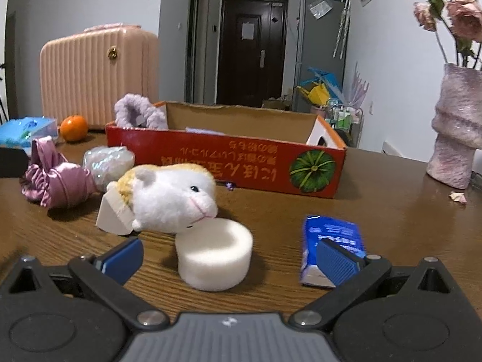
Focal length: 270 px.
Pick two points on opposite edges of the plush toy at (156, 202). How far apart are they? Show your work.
Physical size ~ 4.7 cm
Endpoints: (155, 166), (157, 231)
Size in pixels = sqrt((157 - 155)**2 + (231 - 166)**2) = 65 px
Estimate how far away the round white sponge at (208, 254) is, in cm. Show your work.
Physical size ~ 5.4 cm
Endpoints: (177, 254), (251, 254)
Size in pixels = 251 - 177 = 74 px
Depth = focal length * physical size / size in pixels = 270 * 5.4 / 74 = 19.7 cm
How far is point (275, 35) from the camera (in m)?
4.078
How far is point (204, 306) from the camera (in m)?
0.174
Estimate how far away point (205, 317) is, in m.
0.056
